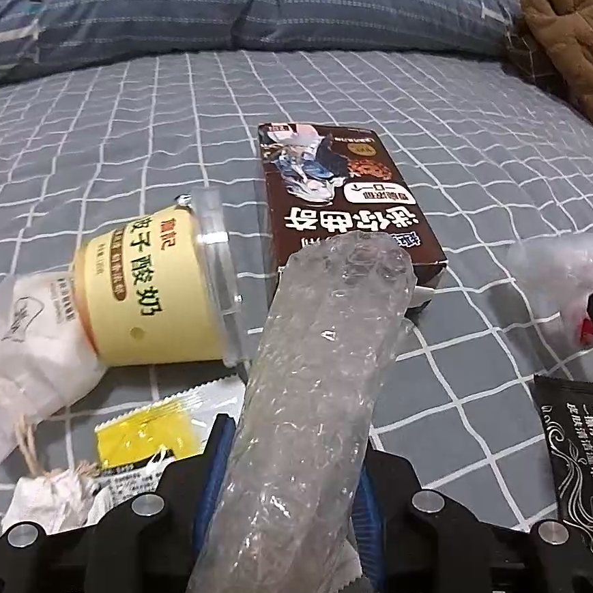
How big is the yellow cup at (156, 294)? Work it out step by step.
Physical span ≈ 6.6 cm
Endpoints: (141, 217), (171, 362)
Span in pixels = √((171 - 141)² + (362 - 217)²) = 148 px
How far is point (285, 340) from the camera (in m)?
0.102
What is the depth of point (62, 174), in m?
0.329
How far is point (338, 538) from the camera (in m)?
0.080
